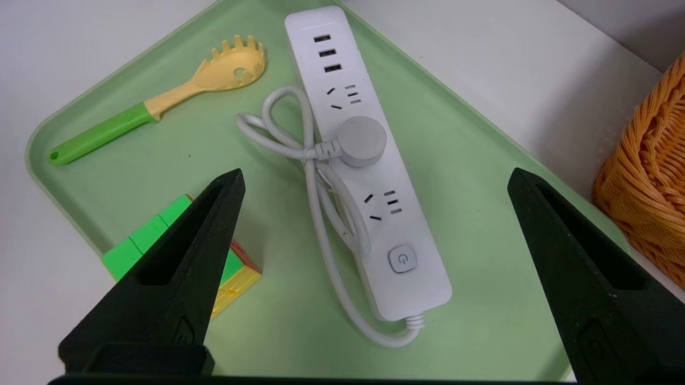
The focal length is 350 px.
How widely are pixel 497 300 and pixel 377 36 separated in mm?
235

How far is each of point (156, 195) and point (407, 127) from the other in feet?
0.658

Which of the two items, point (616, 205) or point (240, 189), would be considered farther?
point (616, 205)

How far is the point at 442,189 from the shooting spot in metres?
0.271

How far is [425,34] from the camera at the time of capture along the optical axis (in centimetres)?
32.7

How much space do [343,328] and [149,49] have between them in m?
0.270

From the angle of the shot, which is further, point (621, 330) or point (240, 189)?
point (240, 189)

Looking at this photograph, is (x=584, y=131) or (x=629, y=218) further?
(x=584, y=131)

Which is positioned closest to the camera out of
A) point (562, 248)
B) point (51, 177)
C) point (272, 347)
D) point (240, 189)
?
point (562, 248)

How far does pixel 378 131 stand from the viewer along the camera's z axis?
229 mm

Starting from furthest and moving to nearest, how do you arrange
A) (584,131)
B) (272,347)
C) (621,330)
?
(584,131) > (272,347) > (621,330)

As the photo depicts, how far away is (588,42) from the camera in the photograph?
333 millimetres

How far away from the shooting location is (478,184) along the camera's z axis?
0.274 metres

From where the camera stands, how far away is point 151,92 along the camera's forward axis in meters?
0.283

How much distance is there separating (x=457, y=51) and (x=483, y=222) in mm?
166

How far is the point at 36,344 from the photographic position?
216 millimetres

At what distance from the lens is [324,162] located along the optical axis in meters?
0.236

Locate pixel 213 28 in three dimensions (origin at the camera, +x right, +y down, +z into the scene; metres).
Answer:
(-0.117, -0.150, 0.308)

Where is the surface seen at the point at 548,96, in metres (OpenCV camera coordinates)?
(0.182, -0.091, 0.311)

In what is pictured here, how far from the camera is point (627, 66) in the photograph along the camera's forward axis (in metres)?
0.323

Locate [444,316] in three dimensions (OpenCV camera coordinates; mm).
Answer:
(69, 82, 240)

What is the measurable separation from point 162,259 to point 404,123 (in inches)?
9.28

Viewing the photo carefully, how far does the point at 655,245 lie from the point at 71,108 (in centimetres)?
44.1
